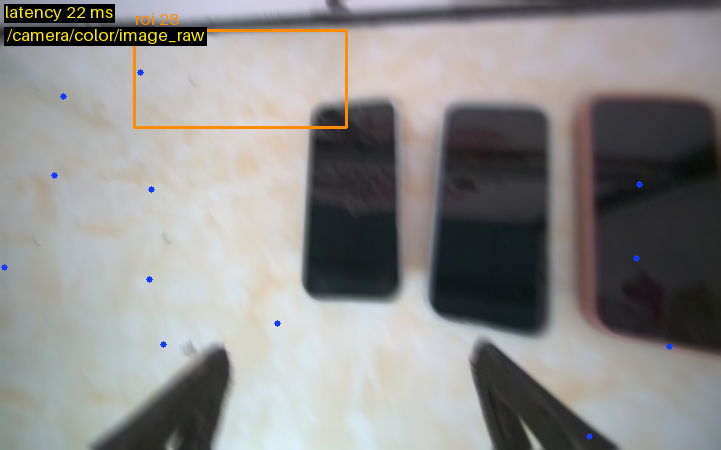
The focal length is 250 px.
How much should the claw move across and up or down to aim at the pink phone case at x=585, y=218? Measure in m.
Right 0.155 m, then up 0.012 m
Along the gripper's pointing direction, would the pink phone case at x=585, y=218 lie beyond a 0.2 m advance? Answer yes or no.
No
